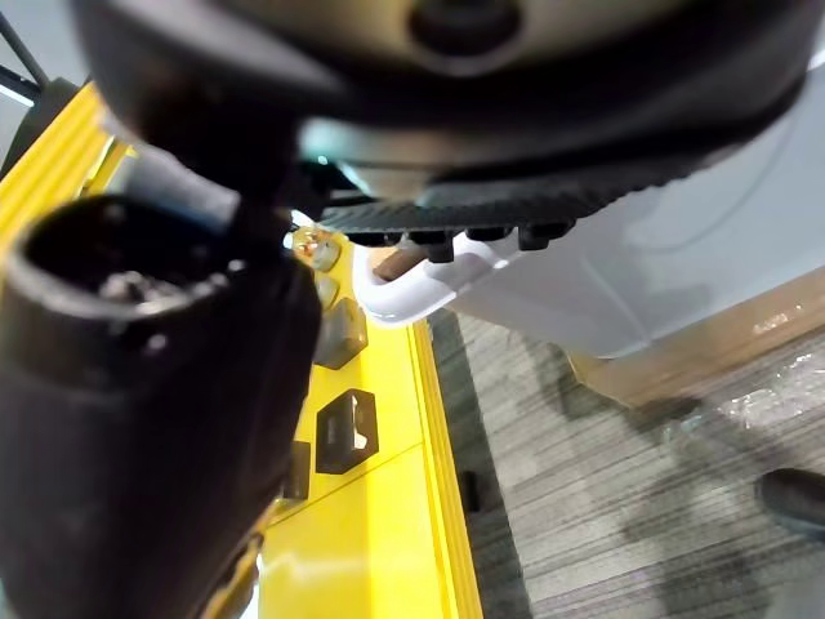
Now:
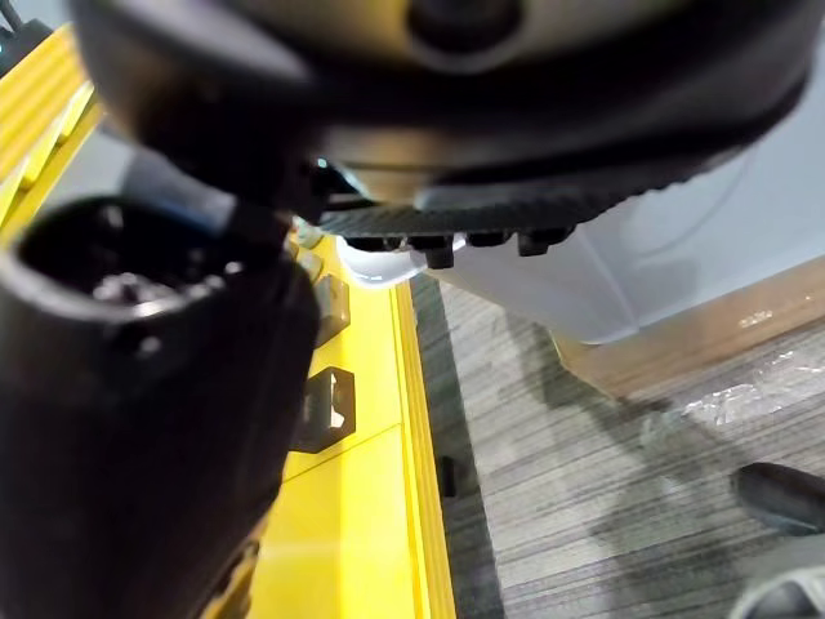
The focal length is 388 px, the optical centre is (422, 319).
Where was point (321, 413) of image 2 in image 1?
[345, 435]
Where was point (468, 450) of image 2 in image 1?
[490, 464]
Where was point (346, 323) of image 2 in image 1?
[363, 344]
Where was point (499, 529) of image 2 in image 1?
[525, 543]
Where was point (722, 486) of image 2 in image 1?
[746, 494]
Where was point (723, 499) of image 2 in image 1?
[748, 507]
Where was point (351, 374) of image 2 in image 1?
[371, 395]
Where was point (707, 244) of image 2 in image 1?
[705, 267]
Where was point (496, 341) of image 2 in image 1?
[512, 354]
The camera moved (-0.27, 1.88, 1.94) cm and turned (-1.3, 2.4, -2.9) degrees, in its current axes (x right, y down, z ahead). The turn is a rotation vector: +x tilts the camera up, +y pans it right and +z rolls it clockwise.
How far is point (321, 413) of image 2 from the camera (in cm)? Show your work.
Match in image 1: (345, 435)
Lens distortion: small
Without the rotation = (345, 435) rotated by (1.3, -2.4, 2.9) degrees = (323, 422)
Disparity in y = 422 − 413 = 9 px, too small to triangulate
Depth ≈ 65.9 cm
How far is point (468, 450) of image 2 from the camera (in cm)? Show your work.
Match in image 1: (490, 464)
Lens distortion: small
Without the rotation = (490, 464) rotated by (1.3, -2.4, 2.9) degrees = (466, 456)
Disparity in y = 456 − 450 = 6 px, too small to triangulate
Depth ≈ 78.4 cm
